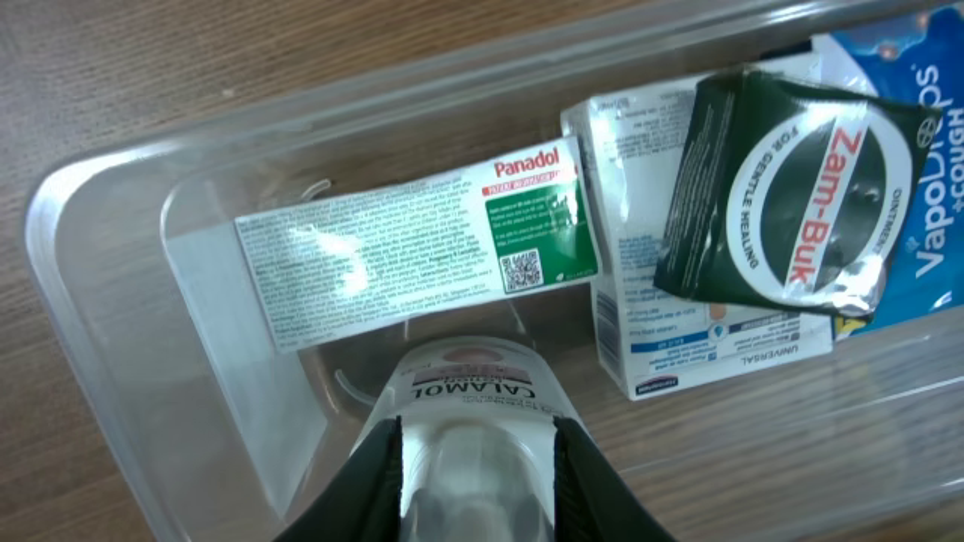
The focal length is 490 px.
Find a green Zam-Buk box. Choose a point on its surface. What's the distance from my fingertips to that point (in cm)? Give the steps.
Where the fingertips would meet: pixel (479, 445), depth ≈ 9.5 cm
Green Zam-Buk box: pixel (805, 155), depth ≈ 13.0 cm
Forward = object depth - fingertip depth = 13.0 - 9.5 = 3.5 cm
Right of the fingertips ≈ 8.7 cm
Down from the fingertips ≈ -6.5 cm
Total distance = sqrt(forward^2 + right^2 + down^2) = sqrt(3.5^2 + 8.7^2 + (-6.5)^2) = 11.4 cm
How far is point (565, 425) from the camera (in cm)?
9.0
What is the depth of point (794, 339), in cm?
17.5
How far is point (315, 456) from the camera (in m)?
0.21
